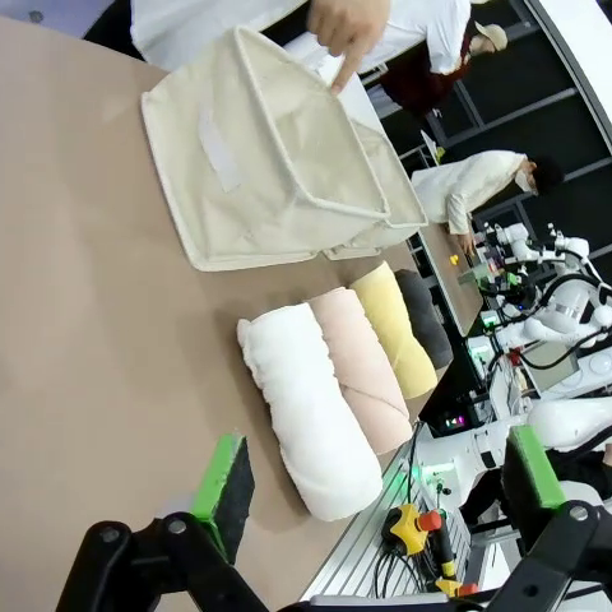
<question>How far would I have to move to get from the white towel at (328,458) to the yellow towel at (379,292) in a straight line? Roughly is fine. Reply in plain English.</question>
<answer>The straight-line distance between the white towel at (328,458) and the yellow towel at (379,292) is 358 millimetres.</answer>
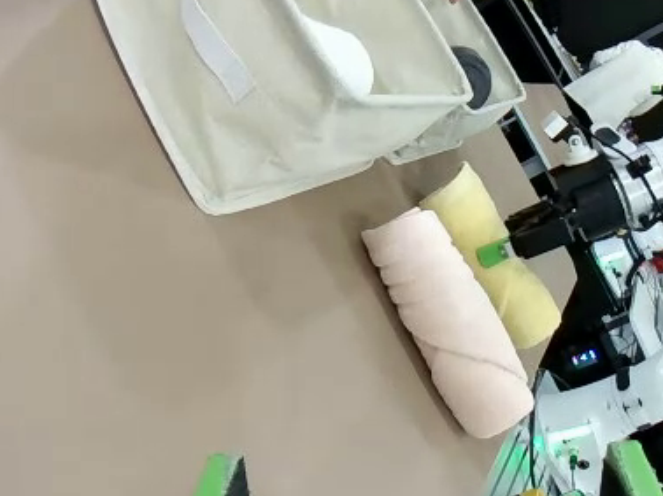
<question>How far would I have to move to get from the yellow towel at (465,209) to the cream towel at (446,312) in a straight line? Roughly is fine. Reply in plain English.</question>
<answer>The straight-line distance between the yellow towel at (465,209) and the cream towel at (446,312) is 188 millimetres.</answer>
